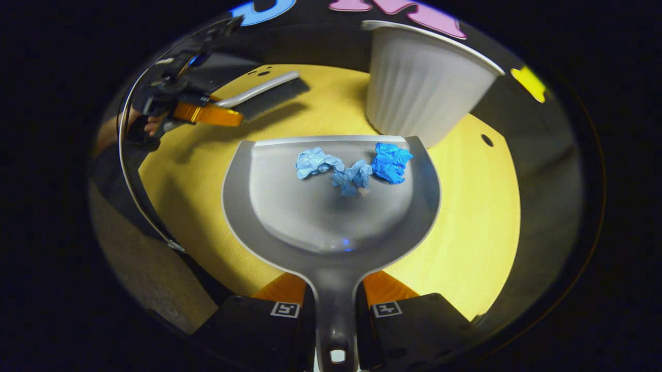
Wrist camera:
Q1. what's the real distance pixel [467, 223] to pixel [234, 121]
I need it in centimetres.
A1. ~38cm

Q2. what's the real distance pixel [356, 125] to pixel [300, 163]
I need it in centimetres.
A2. ~16cm

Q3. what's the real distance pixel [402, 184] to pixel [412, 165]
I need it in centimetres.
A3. ~3cm

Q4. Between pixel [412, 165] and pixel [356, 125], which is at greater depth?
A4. Pixel [356, 125]

